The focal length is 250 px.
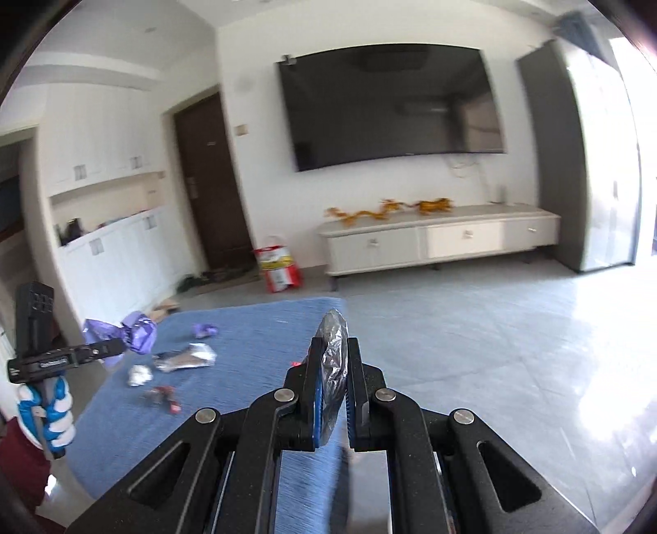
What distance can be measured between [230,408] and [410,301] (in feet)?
4.004

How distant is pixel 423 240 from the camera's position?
1508 millimetres

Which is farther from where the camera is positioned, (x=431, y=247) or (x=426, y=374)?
(x=431, y=247)

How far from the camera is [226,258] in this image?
8.889 feet

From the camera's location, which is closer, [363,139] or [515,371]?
[515,371]

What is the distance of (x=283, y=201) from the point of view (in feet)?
5.806

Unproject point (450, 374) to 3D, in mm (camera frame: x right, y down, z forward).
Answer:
(450, 363, 856)

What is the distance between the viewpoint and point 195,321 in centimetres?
63.5

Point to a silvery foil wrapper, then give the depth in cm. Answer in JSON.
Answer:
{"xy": [335, 353], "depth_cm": 9.9}

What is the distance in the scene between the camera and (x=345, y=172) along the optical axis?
163.3 cm

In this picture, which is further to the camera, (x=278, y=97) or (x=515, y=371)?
(x=278, y=97)

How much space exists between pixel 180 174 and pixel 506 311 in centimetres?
320.6

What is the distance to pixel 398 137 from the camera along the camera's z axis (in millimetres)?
1465

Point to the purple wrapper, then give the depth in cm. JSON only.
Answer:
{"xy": [138, 333], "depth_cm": 19.9}

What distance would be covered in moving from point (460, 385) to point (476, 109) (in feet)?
5.794

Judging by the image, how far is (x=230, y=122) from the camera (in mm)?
1550

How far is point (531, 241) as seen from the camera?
1.415 m

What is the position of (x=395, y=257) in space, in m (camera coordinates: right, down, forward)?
(0.391, -0.144, 1.574)

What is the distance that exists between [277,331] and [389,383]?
1.853ft
